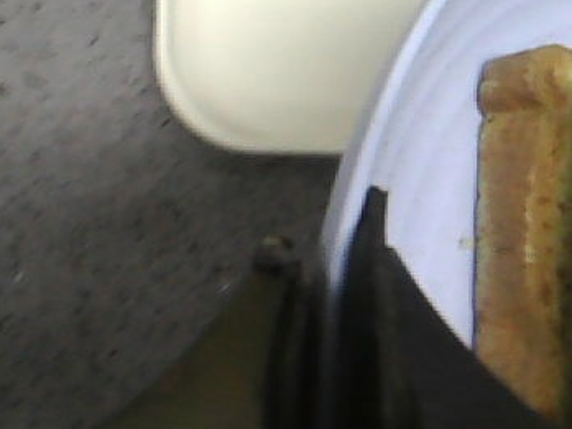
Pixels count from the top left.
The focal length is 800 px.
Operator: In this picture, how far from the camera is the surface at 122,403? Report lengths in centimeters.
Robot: 24.4 cm.
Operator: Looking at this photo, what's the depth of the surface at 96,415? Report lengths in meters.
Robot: 0.242 m.
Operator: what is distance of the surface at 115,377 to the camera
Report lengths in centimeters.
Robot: 24.6 cm.
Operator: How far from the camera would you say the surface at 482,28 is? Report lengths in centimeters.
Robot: 17.6 cm.
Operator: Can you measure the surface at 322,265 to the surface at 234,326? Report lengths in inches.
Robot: 1.1 in.
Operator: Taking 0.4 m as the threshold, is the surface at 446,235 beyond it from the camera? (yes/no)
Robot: No.
